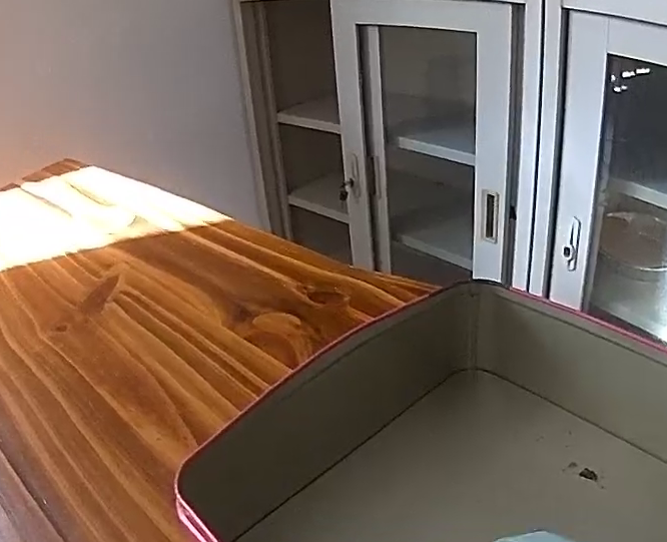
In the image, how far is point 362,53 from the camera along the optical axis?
48.54 inches

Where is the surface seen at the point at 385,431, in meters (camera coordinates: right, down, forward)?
(0.024, 0.074, 0.278)

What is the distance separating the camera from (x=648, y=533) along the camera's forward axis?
0.210 metres

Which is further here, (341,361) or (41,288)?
(41,288)

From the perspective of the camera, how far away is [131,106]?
1.361m

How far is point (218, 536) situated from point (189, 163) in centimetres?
138.4

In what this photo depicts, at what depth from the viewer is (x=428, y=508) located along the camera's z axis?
23.7 centimetres

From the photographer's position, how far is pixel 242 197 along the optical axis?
1.657 m

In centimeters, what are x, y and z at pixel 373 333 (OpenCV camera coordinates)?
(1.7, 2.6, 26.0)

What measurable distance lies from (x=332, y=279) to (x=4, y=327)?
24.8cm

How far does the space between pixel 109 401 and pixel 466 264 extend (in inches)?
41.58

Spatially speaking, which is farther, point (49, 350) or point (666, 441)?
point (49, 350)

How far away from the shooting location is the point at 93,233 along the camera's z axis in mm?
538

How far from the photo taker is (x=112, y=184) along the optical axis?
0.652m

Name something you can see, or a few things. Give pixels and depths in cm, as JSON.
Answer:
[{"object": "wooden table", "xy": [11, 381], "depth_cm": 35.4}, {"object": "pink-rimmed tin tray", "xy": [203, 474], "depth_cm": 20.2}]

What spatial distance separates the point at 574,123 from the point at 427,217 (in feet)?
1.614

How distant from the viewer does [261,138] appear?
160.7 centimetres
